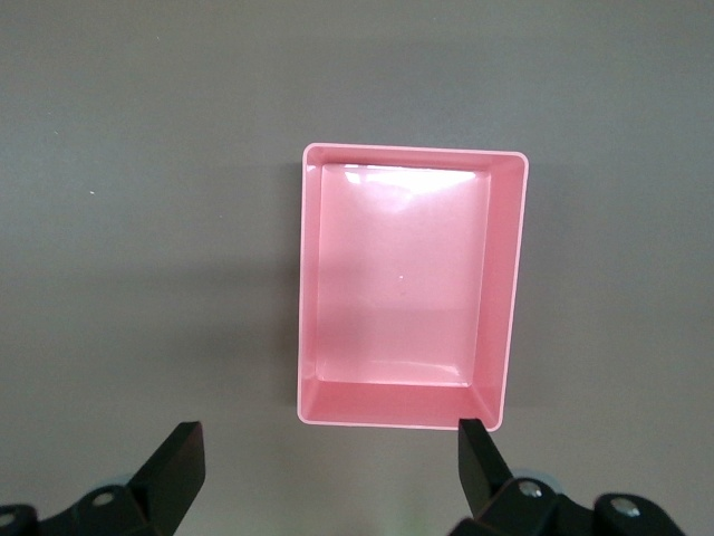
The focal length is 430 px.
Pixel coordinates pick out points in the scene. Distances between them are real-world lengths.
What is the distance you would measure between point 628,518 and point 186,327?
581 millimetres

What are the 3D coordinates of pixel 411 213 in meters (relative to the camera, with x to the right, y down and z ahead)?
(0.067, -0.073, 0.562)

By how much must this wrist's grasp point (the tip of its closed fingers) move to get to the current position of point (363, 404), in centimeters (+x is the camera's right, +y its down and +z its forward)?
(1.5, 11.1, 38.2)

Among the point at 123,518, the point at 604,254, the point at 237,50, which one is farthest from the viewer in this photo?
the point at 604,254

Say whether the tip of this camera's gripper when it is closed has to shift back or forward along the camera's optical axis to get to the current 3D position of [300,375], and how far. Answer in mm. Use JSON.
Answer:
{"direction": "forward", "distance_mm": 338}

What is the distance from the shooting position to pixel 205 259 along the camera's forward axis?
0.57 meters

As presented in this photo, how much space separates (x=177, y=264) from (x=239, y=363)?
15.9 centimetres

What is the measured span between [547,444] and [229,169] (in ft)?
1.91

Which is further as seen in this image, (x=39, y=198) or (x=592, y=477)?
(x=592, y=477)

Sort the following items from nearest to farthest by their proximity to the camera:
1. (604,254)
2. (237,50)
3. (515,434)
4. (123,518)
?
(123,518) → (237,50) → (604,254) → (515,434)

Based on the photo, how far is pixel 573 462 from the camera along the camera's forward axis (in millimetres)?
616

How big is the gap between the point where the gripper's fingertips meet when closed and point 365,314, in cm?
42.2

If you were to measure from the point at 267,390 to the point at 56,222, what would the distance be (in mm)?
360

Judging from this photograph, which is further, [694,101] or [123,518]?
[694,101]

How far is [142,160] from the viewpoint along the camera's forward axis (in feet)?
1.82

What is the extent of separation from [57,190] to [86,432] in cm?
34.5

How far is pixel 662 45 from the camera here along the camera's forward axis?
20.58 inches

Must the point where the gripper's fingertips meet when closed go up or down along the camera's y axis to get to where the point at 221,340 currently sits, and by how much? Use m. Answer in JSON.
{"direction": "down", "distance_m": 0.037}

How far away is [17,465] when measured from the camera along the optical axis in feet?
2.06

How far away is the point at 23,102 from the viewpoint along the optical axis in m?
0.54

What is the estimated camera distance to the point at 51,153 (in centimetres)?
55.4

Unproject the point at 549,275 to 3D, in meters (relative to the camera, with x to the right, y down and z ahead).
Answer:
(0.252, 0.007, 0.572)

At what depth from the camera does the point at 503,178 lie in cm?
51.3

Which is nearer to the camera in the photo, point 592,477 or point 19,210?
point 19,210

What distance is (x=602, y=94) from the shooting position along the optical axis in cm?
53.3

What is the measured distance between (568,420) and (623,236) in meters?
0.27

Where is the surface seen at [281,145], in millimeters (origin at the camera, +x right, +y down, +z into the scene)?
(-99, -158, 550)
